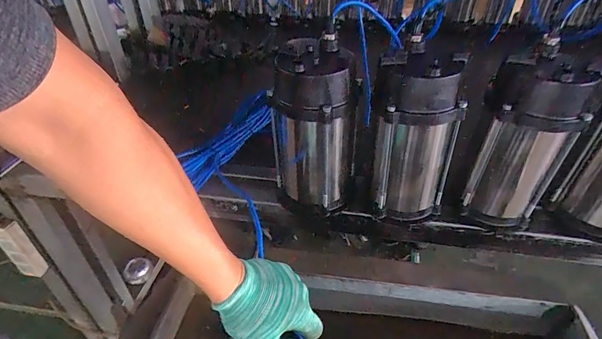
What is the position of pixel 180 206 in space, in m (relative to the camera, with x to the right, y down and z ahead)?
(-0.116, 0.035, 0.345)

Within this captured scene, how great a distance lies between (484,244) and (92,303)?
3.185ft

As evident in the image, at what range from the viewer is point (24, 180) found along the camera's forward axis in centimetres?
70.1

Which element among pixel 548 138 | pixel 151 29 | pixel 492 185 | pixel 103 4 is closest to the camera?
pixel 548 138

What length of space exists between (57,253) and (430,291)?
0.824 meters

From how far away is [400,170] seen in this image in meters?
0.560

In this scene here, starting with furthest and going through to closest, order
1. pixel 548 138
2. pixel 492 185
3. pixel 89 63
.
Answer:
pixel 492 185 > pixel 548 138 > pixel 89 63

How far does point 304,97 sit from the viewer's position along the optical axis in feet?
1.586

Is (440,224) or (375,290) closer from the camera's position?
(375,290)

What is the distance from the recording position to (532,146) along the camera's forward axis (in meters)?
0.488

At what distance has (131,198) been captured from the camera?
31.0 centimetres

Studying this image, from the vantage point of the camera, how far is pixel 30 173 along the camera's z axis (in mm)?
691

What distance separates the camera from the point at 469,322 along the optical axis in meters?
0.531

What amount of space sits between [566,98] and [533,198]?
160mm

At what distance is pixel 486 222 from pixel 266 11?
3.331 ft

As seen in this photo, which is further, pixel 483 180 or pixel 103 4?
pixel 103 4

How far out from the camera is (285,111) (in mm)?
503

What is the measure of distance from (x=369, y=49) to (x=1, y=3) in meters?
0.626

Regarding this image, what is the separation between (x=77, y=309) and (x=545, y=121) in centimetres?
116.5

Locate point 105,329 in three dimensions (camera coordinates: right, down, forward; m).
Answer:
(-0.565, 0.459, 1.038)

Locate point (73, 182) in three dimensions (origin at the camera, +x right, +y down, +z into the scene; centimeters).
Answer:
(-18.3, 1.0, 29.1)

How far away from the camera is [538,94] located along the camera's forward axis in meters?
0.441

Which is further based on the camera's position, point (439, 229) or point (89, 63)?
point (439, 229)
